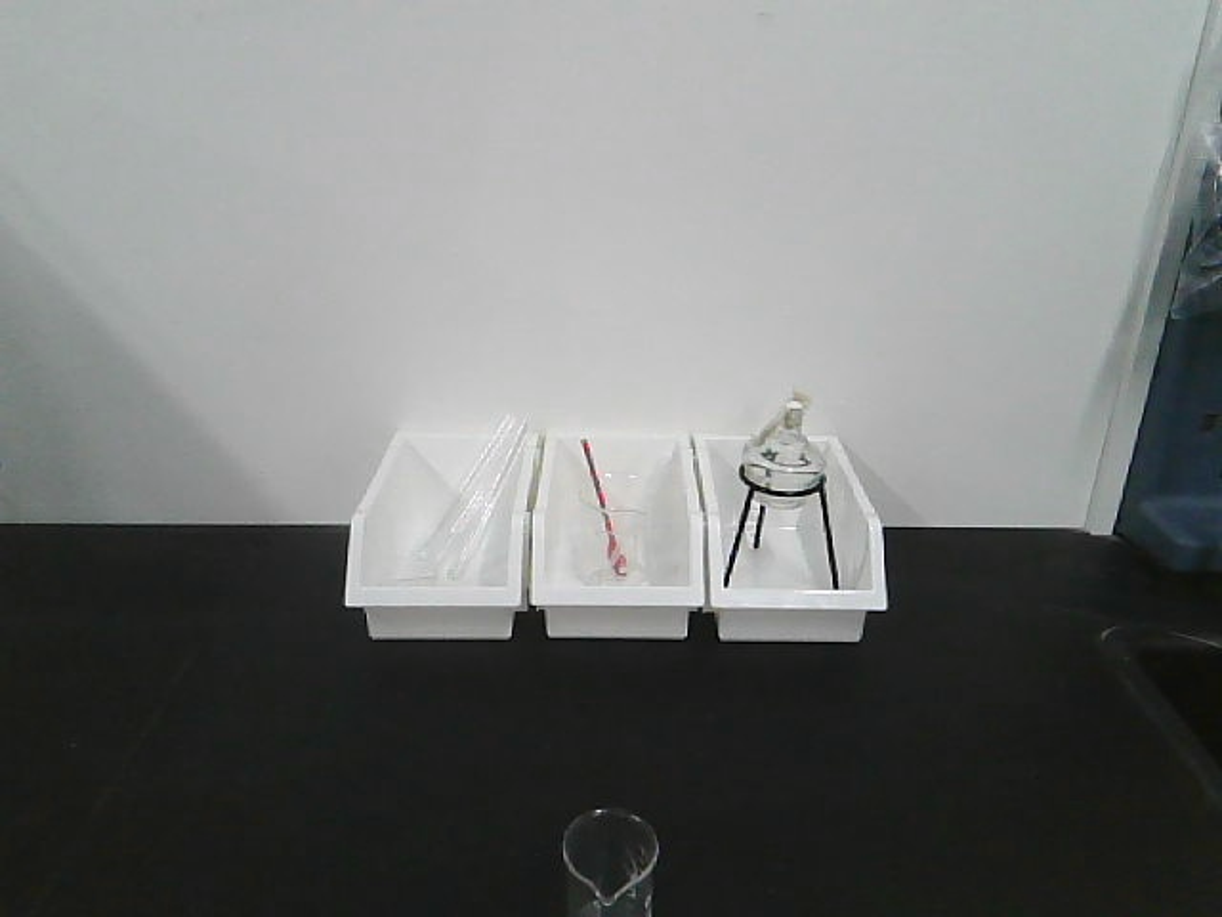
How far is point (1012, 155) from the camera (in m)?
0.900
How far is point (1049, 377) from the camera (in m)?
0.988
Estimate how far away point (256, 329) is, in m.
0.970
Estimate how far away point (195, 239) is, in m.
0.937
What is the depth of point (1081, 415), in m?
1.006
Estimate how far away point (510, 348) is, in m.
0.972
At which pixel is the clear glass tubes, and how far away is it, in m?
(480, 503), 1.004 m
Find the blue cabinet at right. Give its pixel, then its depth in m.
(1171, 503), 1.001 m
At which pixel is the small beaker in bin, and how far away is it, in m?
(596, 564), 0.966 m
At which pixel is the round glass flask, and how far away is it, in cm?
(781, 463), 90.6 cm
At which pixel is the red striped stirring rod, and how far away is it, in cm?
(619, 560), 96.2 cm
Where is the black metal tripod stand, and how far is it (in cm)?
(758, 518), 102.2 cm
